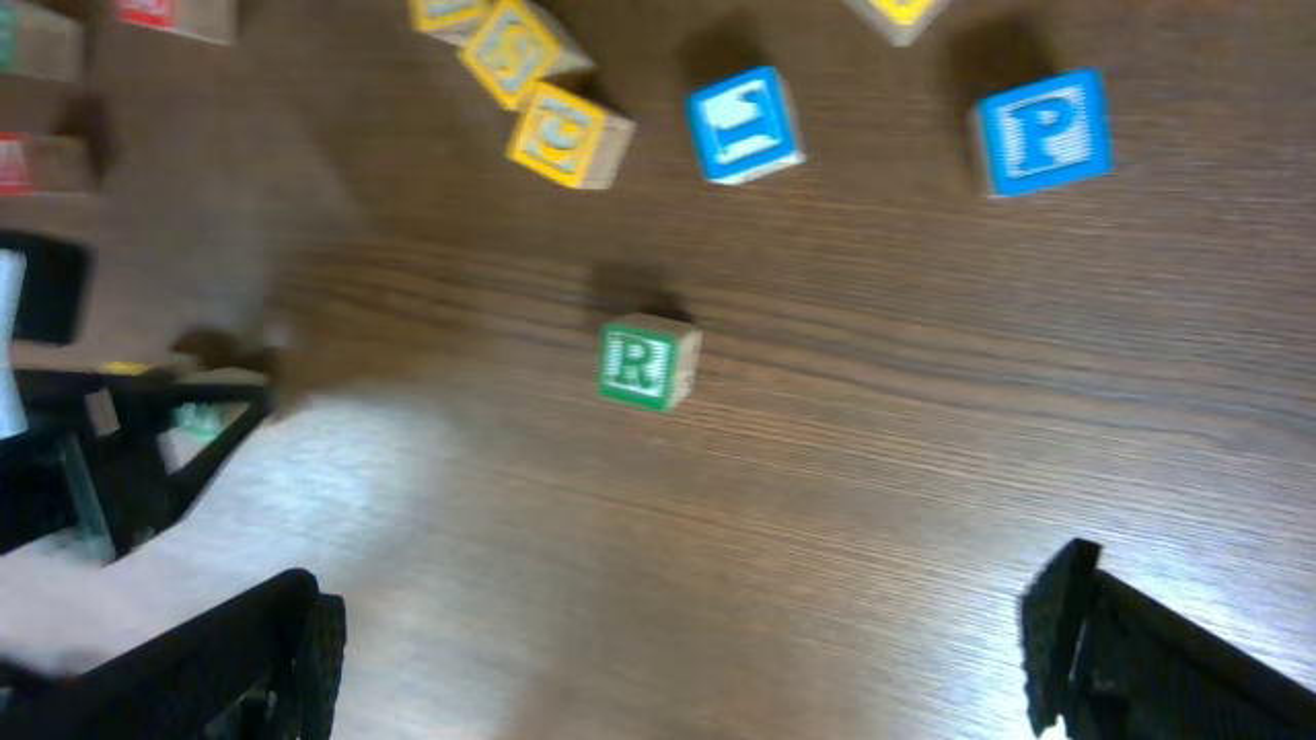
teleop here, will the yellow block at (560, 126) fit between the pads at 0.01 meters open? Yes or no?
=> no
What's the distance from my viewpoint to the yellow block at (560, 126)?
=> 24.6 centimeters
